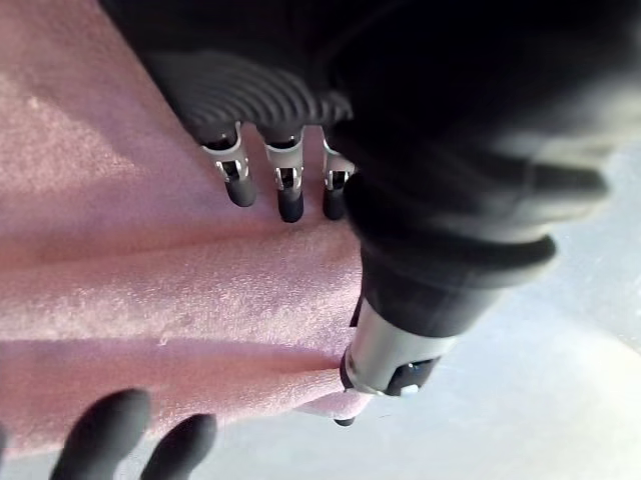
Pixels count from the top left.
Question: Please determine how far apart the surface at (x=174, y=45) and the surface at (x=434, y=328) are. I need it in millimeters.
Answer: It comes to 88 mm.

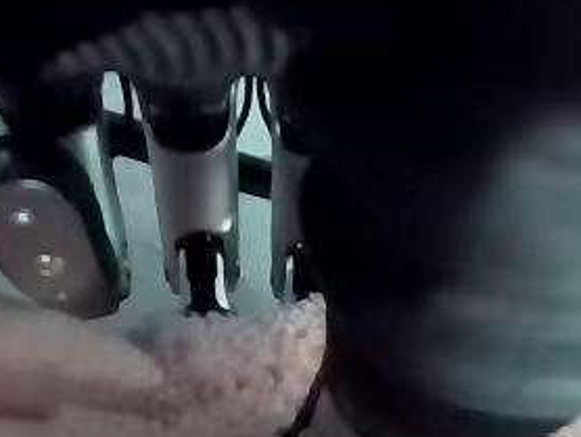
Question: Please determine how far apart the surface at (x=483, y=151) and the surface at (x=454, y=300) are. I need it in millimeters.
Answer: It comes to 16 mm.

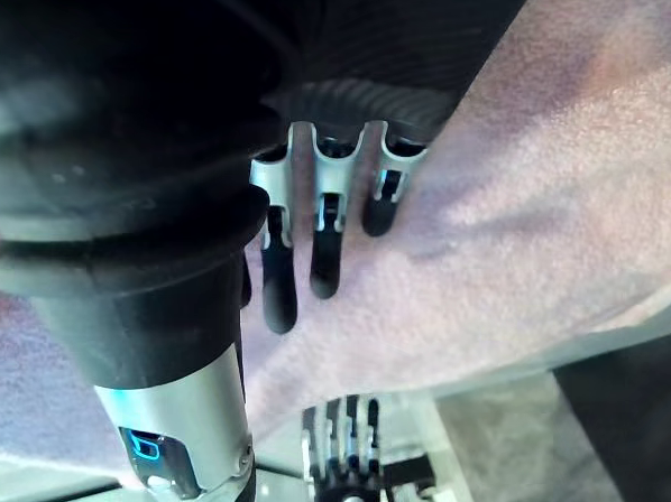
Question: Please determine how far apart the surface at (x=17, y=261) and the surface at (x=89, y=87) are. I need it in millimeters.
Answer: It comes to 28 mm.

